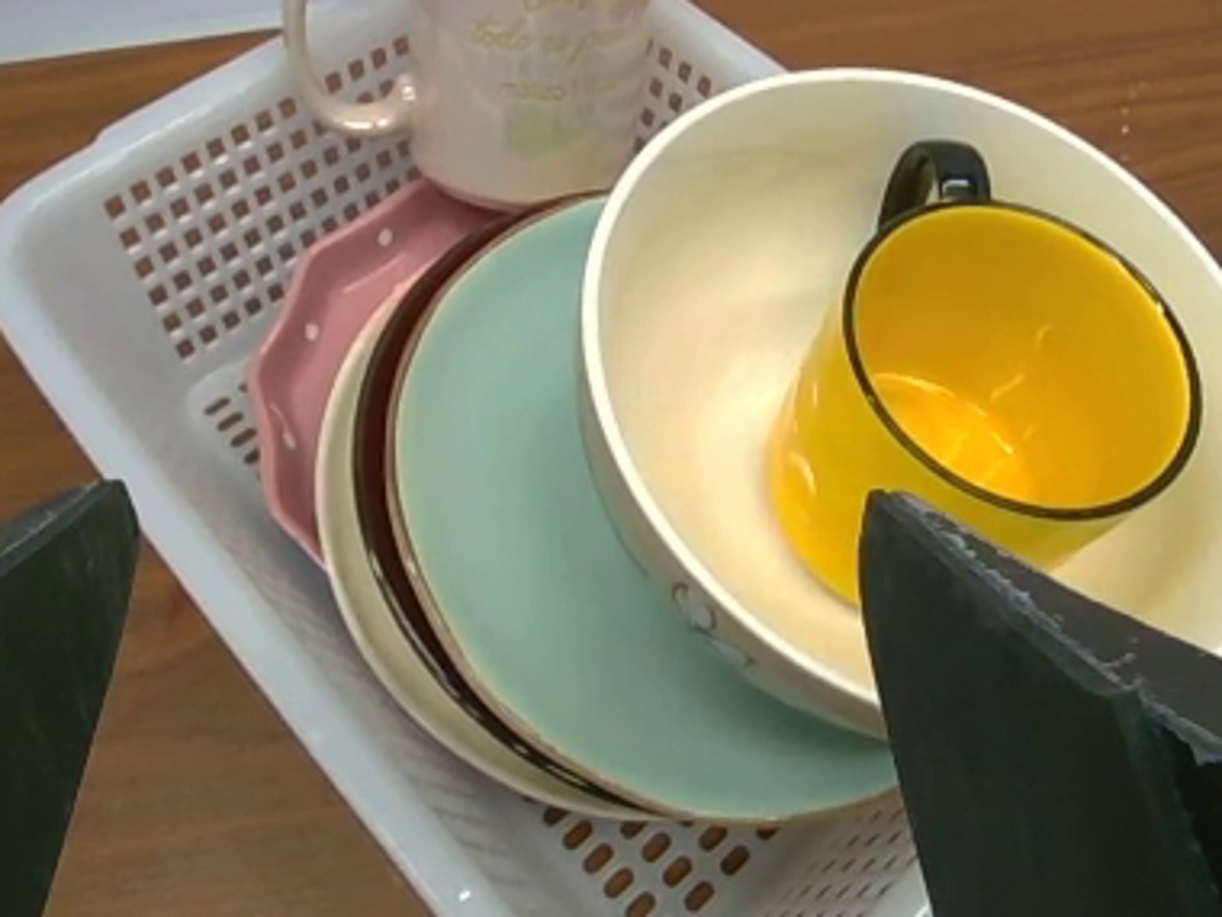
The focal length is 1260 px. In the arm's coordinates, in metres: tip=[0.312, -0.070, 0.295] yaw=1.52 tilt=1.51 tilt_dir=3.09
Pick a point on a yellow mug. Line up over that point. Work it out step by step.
Yellow mug: pixel (1001, 371)
Where the gripper would land: (529, 908)
Offset right in the image ≈ 0.133 m
Offset up in the image ≈ 0.135 m
Image right, in the arm's axes = (cos(yaw), sin(yaw)) = (cos(1.52), sin(1.52)) = (0.051, 0.999)
Image up, in the arm's axes = (-sin(yaw), cos(yaw)) = (-0.999, 0.051)
Move = offset right · image right + offset up · image up = 0.133 · (0.051, 0.999) + 0.135 · (-0.999, 0.051) = (-0.128, 0.140) m
New position = tip + move = (0.312, -0.070) + (-0.128, 0.140) = (0.184, 0.070) m
Length of the move = √((-0.128)² + 0.140²) = 0.190 m
Already lined up (within 0.02 m)? 0.190 ≥ 0.02, so no
